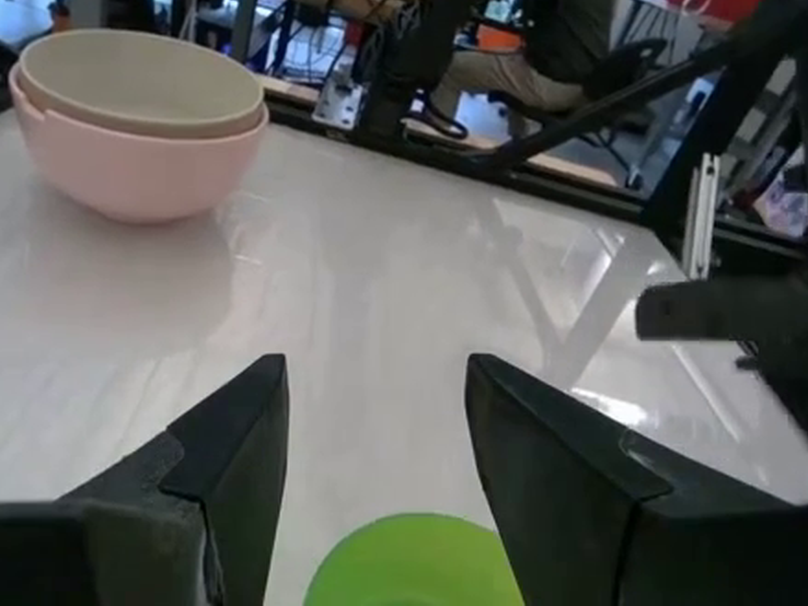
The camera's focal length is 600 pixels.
* **the bright green bowl near [420, 559] lateral displacement:** Right 3.0 cm
* **the bright green bowl near [420, 559] camera distance:** 24.7 cm
* **the bright green bowl near [420, 559] up/down from approach axis (gripper frame):** Down 13.8 cm
